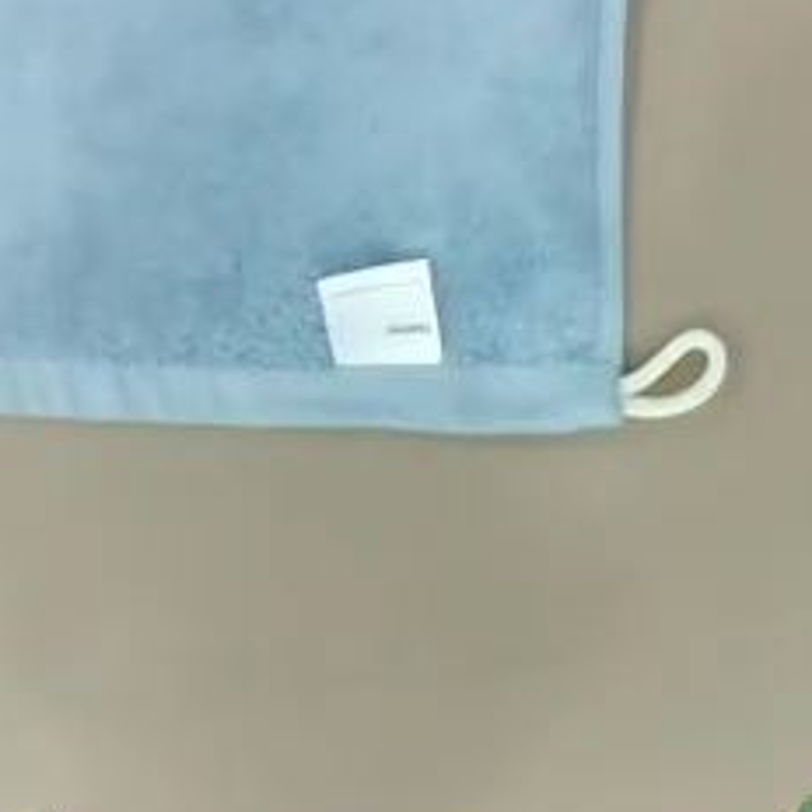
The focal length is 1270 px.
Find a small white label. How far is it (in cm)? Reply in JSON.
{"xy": [379, 309], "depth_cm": 36.6}
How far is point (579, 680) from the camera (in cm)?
38.2
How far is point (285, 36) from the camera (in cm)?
35.1
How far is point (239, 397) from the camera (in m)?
0.380
